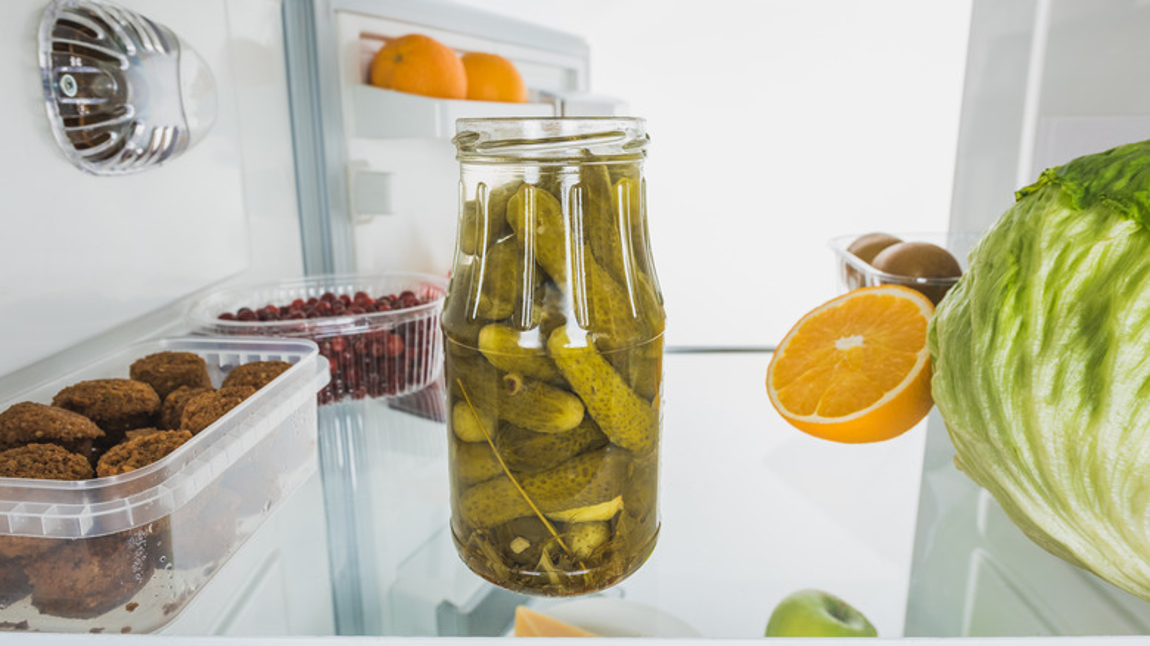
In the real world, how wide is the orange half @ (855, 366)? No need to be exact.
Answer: ~8 cm
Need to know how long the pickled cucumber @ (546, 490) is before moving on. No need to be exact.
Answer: ~6 cm
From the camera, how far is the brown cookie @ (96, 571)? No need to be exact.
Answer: ~32 cm
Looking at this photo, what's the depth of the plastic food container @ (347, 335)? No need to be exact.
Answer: ~53 cm
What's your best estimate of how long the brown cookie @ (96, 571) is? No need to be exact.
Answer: ~5 cm
